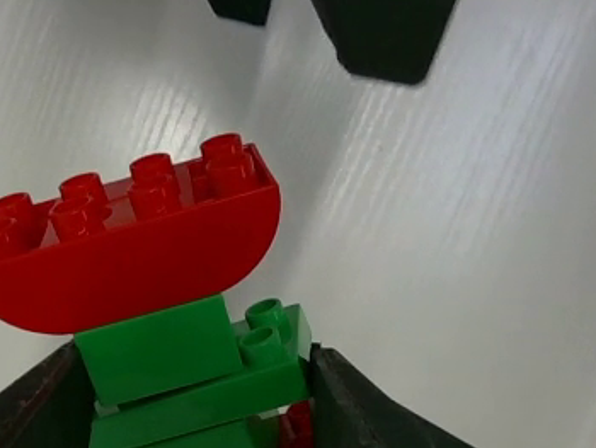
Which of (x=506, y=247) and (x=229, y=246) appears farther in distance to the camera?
(x=506, y=247)

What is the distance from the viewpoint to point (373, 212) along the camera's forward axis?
24.5cm

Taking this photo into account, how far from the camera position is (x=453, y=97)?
248 millimetres

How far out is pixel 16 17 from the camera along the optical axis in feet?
0.75

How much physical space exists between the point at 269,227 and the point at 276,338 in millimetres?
27

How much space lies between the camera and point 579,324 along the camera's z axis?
25.5 centimetres

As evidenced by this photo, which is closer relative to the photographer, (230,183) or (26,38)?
(230,183)

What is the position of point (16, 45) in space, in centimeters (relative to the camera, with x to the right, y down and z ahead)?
(-9.8, -6.2, 22.8)

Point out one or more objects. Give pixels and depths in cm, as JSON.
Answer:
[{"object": "red curved brick", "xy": [123, 235], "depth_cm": 12.3}]

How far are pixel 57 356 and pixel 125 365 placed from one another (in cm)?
1.4

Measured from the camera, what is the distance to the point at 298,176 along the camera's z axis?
0.24 m

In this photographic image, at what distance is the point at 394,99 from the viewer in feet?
0.81

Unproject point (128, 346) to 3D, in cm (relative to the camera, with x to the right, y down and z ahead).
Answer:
(-3.4, 2.5, 13.1)

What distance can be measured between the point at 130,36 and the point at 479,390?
179mm

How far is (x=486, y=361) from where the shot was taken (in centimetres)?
25.1

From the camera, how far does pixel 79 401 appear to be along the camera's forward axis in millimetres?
127

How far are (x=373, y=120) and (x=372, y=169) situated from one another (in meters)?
0.02

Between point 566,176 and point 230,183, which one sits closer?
point 230,183
